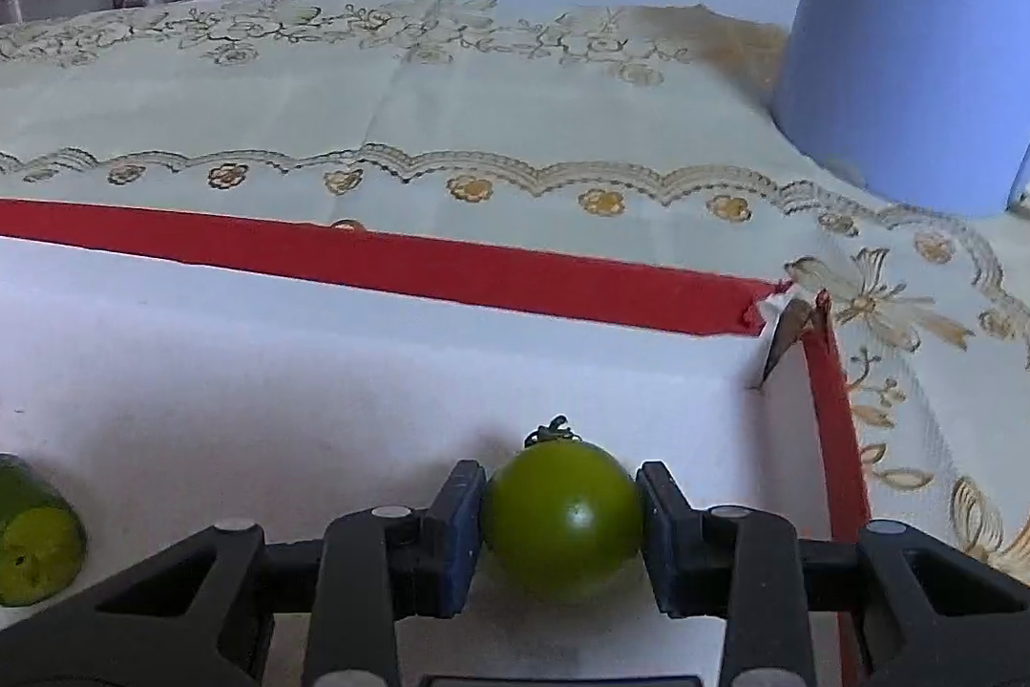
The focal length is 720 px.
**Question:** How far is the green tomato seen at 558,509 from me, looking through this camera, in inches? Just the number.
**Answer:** 4.7

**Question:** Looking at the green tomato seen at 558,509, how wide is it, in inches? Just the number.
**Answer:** 1.1

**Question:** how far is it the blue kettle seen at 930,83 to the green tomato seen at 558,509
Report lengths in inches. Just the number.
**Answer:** 10.9

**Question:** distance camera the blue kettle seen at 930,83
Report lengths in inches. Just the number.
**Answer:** 11.3

